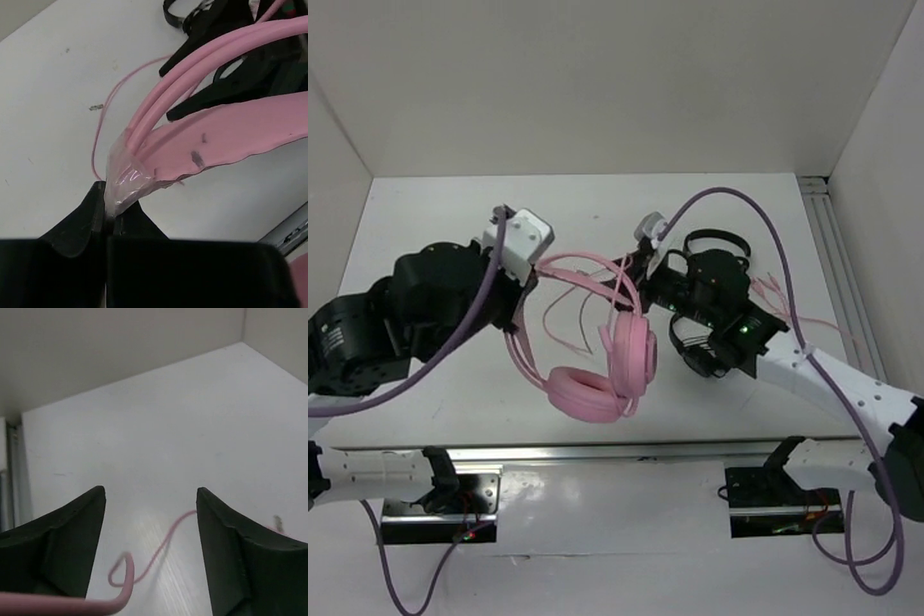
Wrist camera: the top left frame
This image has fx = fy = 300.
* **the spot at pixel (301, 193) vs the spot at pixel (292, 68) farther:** The spot at pixel (301, 193).
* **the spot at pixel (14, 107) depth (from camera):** 629 millimeters.
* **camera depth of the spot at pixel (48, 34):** 679 millimeters.
